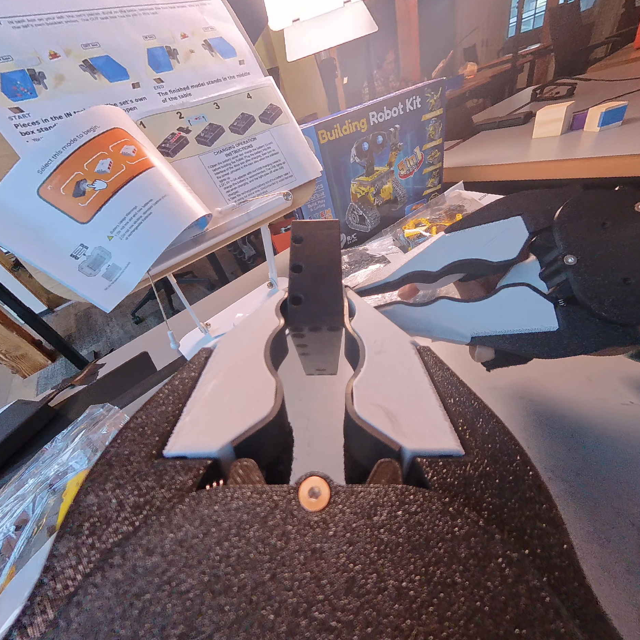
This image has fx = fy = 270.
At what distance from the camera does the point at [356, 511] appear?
About 5.0 centimeters.
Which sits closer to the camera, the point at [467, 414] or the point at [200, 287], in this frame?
The point at [467, 414].
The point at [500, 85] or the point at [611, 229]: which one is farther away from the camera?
The point at [500, 85].
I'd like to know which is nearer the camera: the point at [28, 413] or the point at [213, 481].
The point at [213, 481].
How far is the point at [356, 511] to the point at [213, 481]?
About 3.1 centimeters.
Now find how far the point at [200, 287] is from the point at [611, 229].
About 255.9 centimeters.
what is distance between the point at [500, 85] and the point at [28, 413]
About 475.1 centimeters.
